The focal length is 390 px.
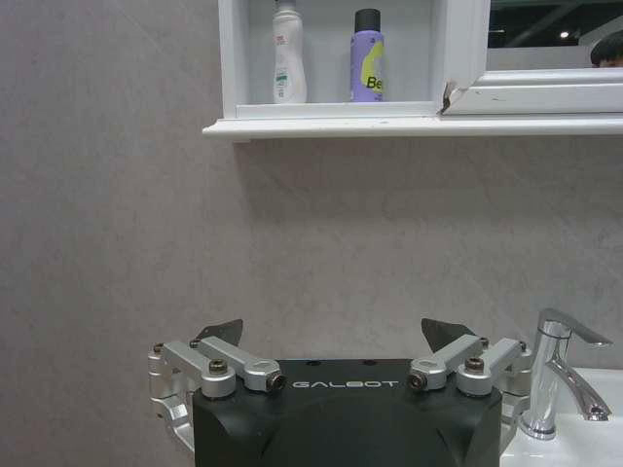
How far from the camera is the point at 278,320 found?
661 millimetres

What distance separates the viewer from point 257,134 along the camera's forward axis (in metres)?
0.481

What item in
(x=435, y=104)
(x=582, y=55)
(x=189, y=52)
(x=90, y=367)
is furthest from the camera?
(x=90, y=367)

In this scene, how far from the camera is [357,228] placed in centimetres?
61.6

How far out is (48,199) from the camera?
65.9 centimetres

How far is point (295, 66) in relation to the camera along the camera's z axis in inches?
20.12

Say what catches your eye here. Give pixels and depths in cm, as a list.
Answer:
- white bottle [288, 54]: 50.9 cm
- purple bottle [368, 56]: 50.0 cm

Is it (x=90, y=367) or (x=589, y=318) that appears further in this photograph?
(x=90, y=367)

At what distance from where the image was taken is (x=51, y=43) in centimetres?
60.8

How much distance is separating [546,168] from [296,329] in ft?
1.538

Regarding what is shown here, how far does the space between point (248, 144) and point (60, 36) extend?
0.346 m

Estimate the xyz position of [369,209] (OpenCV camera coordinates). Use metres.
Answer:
(0.088, -0.045, 0.609)

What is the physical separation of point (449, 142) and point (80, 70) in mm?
595

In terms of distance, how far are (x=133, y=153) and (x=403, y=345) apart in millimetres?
553

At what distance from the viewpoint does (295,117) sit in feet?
1.626

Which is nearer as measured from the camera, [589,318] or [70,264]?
[589,318]

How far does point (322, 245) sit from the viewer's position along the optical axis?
0.628m

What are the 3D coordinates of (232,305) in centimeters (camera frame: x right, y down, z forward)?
(-14.1, 11.6, 66.5)
